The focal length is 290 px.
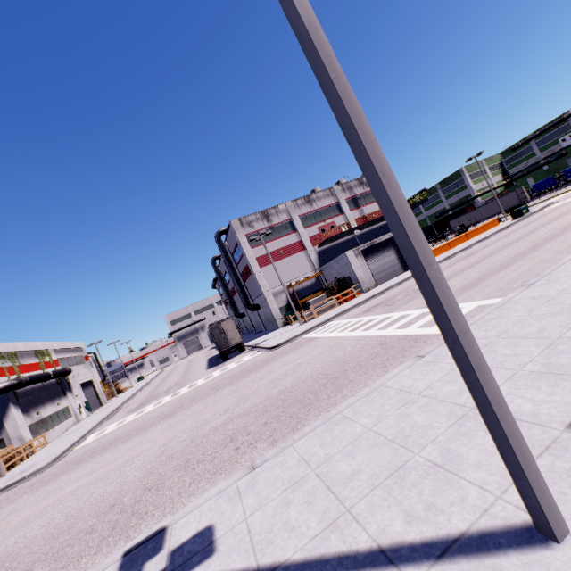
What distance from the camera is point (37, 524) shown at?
922 centimetres

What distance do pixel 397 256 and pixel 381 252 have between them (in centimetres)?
216

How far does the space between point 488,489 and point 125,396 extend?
158 ft

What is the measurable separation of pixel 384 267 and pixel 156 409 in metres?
26.1

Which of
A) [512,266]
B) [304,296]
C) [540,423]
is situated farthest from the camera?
[304,296]

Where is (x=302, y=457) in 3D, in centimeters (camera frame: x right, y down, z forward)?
(32, 335, 557)

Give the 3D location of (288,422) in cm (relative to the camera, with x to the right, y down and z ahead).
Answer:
(9, 388, 809)

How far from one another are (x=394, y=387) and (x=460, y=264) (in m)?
19.1

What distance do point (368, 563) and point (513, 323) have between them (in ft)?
21.7

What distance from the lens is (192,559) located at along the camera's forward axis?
4242mm

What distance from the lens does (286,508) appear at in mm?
4383

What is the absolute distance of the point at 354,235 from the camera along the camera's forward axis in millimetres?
41188

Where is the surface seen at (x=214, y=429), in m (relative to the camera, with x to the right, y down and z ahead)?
(-2.58, 5.24, 10.38)

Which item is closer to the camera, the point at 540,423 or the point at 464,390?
the point at 540,423

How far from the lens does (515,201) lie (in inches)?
2088

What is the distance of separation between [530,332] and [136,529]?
9695mm

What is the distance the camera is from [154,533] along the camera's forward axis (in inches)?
207

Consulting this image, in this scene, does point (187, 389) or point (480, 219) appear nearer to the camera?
point (187, 389)

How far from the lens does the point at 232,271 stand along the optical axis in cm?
4031

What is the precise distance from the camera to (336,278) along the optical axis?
34.8 meters

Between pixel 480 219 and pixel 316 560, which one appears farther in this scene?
pixel 480 219

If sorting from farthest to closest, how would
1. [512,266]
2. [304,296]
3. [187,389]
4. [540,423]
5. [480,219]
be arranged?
[480,219], [304,296], [187,389], [512,266], [540,423]

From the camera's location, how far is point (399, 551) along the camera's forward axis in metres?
3.02
